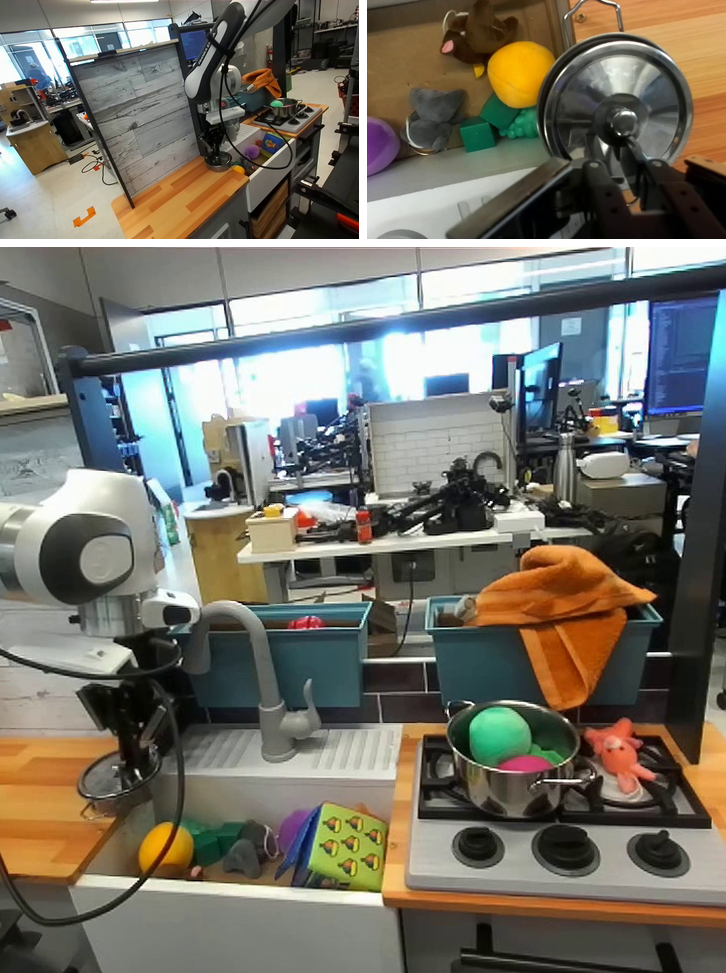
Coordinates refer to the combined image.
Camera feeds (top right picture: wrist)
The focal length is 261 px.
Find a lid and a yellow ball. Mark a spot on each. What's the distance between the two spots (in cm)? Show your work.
Lid: at (594, 89), depth ≈ 15.8 cm
Yellow ball: at (521, 75), depth ≈ 23.4 cm
Gap in the image plane ≈ 6.4 cm
Depth gap = 23.4 - 15.8 = 7.6 cm
Straight-line distance = √(gap in the image plane² + depth gap²) = √(6.4² + 7.6²) = 9.9 cm
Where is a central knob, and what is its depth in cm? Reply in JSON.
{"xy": [624, 122], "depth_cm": 15.1}
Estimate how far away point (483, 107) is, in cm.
28.6
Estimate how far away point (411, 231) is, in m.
0.215
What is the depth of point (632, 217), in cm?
8.6
